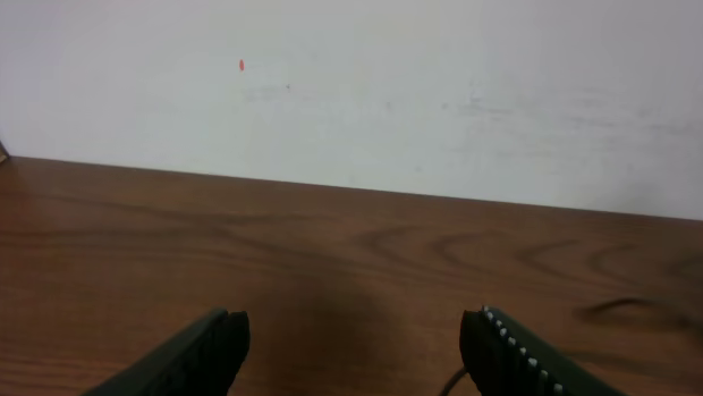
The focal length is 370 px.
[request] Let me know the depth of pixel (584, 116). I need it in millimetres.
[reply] 454 millimetres.
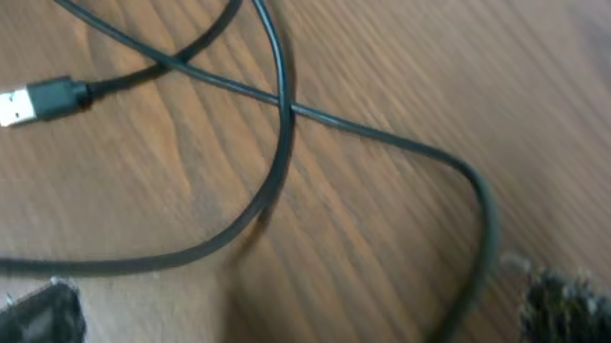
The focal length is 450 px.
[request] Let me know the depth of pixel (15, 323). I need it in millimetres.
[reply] 69 millimetres.
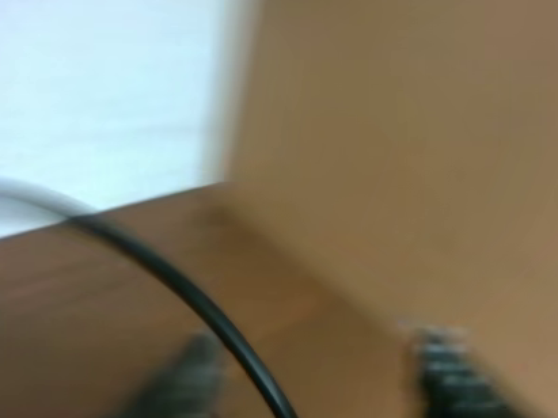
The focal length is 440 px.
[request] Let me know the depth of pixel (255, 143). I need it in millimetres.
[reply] 789 millimetres.
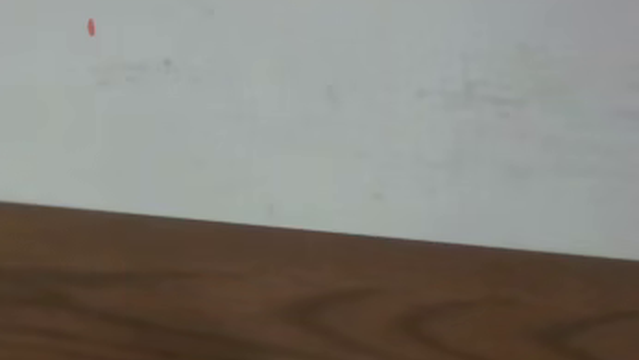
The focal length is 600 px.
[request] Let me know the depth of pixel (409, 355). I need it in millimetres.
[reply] 447 millimetres.
